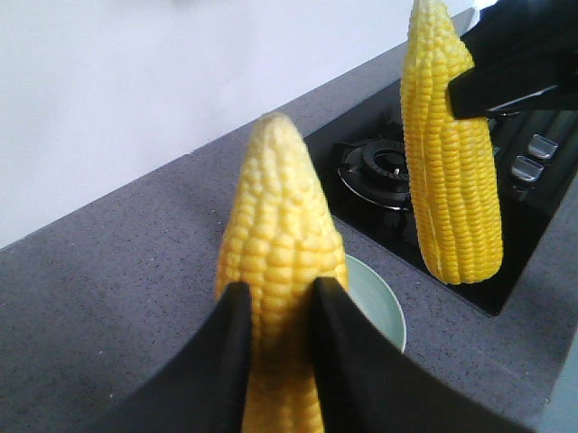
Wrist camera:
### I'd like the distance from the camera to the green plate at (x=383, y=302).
about 21.1 inches

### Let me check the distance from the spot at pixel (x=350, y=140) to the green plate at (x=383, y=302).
about 13.4 inches

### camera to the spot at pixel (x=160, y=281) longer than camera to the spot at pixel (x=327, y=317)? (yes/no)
yes

